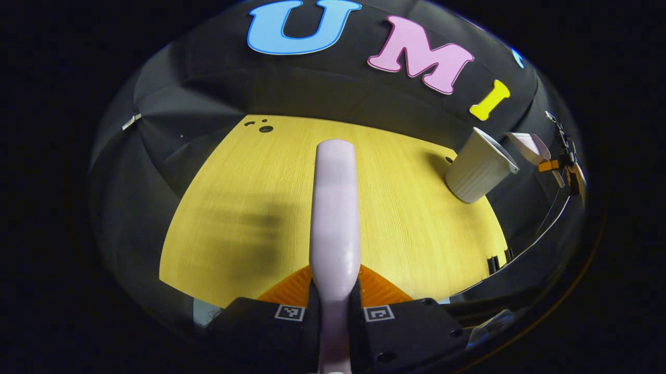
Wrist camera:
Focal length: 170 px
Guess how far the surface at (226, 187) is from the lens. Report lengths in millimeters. 360 mm.
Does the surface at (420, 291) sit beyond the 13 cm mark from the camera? Yes.
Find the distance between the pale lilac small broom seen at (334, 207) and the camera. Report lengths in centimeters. 11.6 cm.
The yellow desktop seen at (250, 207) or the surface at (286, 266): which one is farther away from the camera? The yellow desktop seen at (250, 207).
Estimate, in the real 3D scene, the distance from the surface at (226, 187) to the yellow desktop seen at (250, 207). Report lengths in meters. 0.102 m.
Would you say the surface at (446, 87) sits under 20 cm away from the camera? No.
